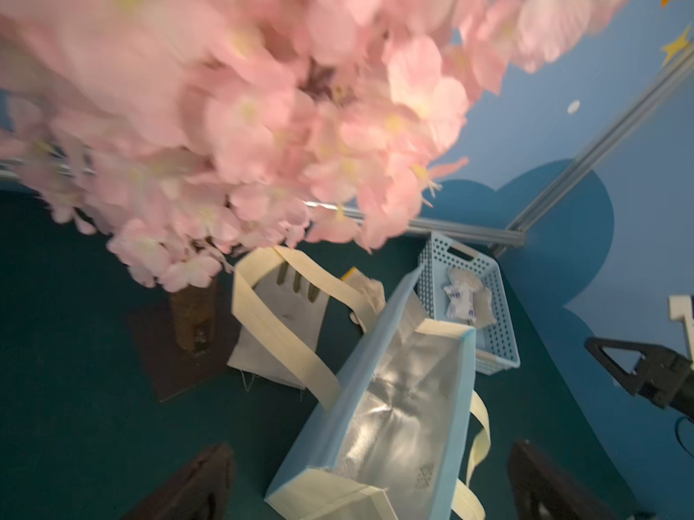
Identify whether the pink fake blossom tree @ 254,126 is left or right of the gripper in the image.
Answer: left
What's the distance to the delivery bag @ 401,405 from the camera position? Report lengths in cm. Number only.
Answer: 45.6
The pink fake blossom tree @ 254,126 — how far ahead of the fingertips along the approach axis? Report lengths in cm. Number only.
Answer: 5.9
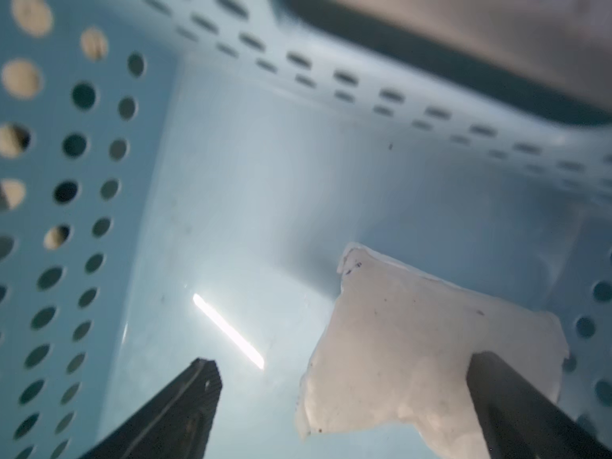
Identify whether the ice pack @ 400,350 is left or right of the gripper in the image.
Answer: right
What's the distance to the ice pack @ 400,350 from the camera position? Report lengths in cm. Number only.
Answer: 9.4
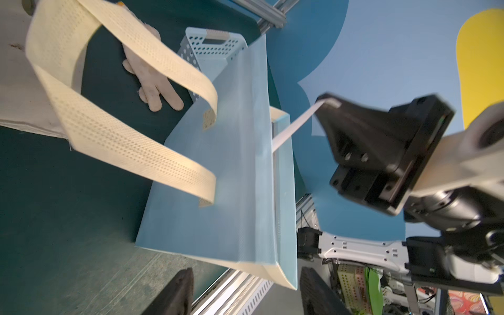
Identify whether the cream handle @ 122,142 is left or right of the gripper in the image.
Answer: left
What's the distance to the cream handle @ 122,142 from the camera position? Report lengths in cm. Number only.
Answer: 10.5
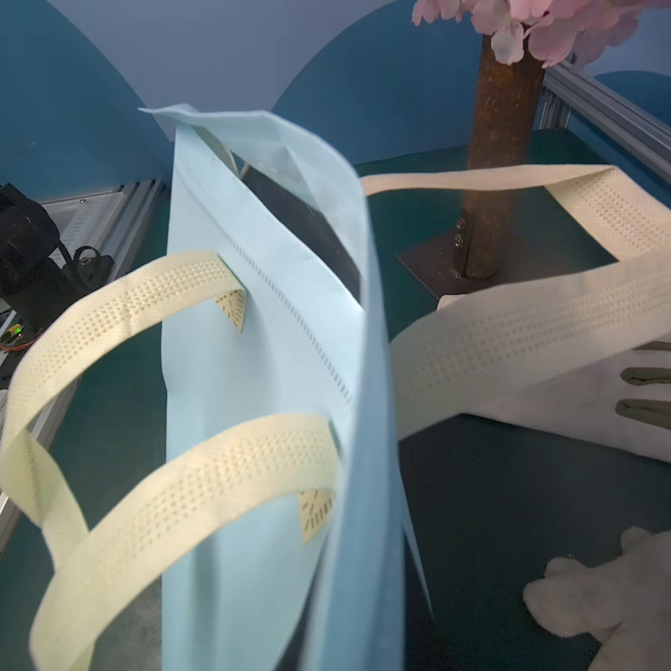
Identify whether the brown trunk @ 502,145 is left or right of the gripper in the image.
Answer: right
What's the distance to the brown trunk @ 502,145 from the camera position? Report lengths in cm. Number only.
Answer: 32.7
